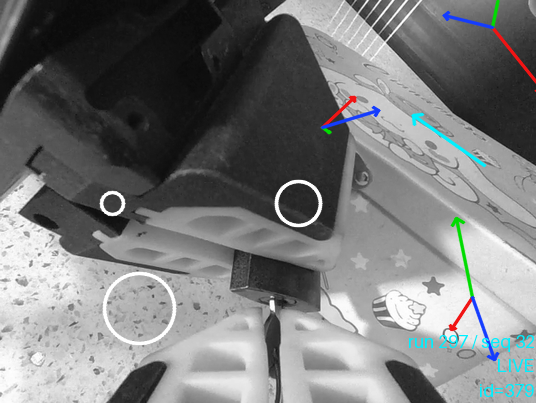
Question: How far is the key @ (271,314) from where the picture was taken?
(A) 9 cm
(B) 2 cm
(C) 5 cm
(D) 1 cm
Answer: A

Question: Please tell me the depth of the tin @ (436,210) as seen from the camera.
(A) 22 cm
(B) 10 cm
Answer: B

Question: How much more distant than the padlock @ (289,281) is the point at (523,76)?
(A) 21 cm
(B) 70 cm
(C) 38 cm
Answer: C

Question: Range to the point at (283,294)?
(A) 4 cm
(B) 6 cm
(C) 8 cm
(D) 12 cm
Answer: C

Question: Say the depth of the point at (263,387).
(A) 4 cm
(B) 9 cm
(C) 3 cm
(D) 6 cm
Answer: D

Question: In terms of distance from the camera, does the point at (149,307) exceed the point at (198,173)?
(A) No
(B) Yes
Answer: B

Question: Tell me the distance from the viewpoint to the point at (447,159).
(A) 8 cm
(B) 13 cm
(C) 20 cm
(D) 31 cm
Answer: B

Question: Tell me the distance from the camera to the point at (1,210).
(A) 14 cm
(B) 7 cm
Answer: A

